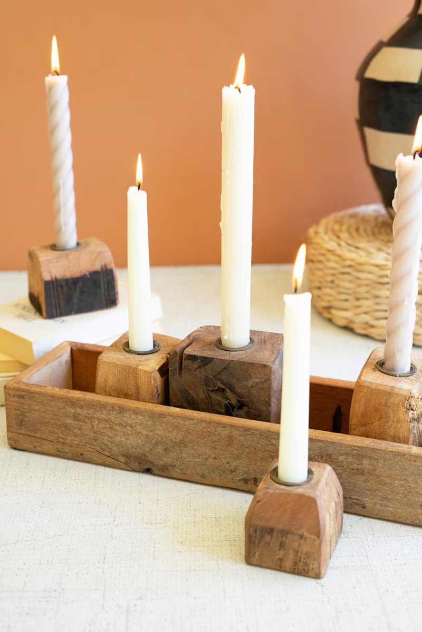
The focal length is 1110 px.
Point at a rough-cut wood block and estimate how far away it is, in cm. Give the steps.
Position in the image: (295, 524)
Endpoints: (261, 565), (335, 473)
Apparent size = sqrt((335 - 261)^2 + (565 - 473)^2) = 118 px
Actual size ≈ 8.6 cm
Distance = focal length * actual size / apparent size = 1110 * 8.6 / 118 = 80.9 cm
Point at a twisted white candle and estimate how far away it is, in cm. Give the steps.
Position in the image: (60, 155)
Endpoints: (53, 39), (66, 247)
Apparent size = sqrt((66 - 53)^2 + (247 - 39)^2) = 208 px
Actual size ≈ 20.9 cm
Distance = focal length * actual size / apparent size = 1110 * 20.9 / 208 = 111.5 cm
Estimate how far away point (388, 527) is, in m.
0.875
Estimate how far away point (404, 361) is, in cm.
89.3
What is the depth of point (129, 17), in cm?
138.2
